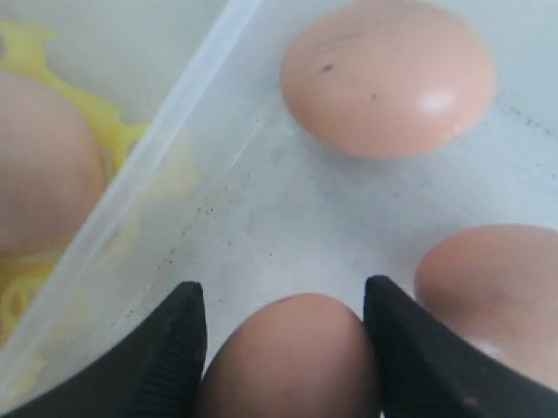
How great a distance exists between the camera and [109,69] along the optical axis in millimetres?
154

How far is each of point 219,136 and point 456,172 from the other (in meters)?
0.082

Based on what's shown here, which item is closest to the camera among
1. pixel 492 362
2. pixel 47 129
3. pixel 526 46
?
pixel 492 362

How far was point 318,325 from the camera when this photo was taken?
3.68 inches

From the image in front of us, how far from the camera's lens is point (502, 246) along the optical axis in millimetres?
116

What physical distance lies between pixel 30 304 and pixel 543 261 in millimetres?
132

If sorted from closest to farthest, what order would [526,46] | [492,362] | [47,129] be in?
[492,362] → [47,129] → [526,46]

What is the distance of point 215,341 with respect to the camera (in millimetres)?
149

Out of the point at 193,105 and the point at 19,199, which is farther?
the point at 193,105

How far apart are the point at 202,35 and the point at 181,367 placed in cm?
11.1

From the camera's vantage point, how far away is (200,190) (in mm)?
150

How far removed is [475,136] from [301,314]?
0.092 metres

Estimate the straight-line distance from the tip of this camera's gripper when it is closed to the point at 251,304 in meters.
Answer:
0.031

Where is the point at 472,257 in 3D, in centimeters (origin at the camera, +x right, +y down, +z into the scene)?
(5.3, 1.8, 11.8)

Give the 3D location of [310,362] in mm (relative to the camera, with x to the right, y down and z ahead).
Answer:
(7, 35, 87)

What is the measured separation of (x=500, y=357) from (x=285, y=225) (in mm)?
73

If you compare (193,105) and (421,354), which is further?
(193,105)

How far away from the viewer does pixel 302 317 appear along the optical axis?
0.095 meters

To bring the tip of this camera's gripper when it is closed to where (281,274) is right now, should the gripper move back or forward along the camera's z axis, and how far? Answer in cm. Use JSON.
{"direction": "forward", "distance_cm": 2.9}

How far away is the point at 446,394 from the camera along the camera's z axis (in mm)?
67

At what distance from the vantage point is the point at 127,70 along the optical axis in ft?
0.505

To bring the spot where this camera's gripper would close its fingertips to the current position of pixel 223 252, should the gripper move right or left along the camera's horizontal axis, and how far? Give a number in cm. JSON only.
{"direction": "left", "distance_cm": 2.0}

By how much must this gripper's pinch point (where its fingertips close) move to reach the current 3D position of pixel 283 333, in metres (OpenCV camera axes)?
(0.000, -0.003, -0.029)

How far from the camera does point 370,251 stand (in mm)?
147

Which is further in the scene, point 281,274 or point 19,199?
point 281,274

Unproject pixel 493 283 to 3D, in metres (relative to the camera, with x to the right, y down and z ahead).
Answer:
(0.056, 0.024, 0.112)

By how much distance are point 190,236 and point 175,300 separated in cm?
4.9
